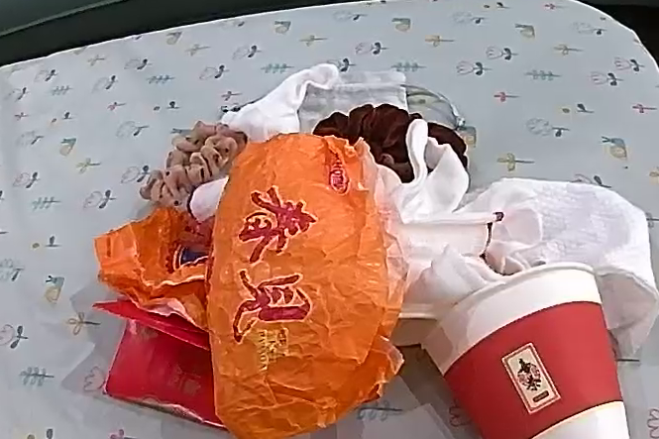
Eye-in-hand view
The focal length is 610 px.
Input: Bucketing x into two bins where bin 0 is the left half, which does the paper cup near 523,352 fall in, column 1 or column 0?
A: column 0
B: column 1
Output: B
Input: Sweeping the red packet near 155,371 away from the paper cup means moving it which way in the image, right or left?
A: right
B: left
Output: B
Input: Is the strip of image to the left of the red packet near 155,371 wider than the strip to its right?
A: no
B: yes
Output: A
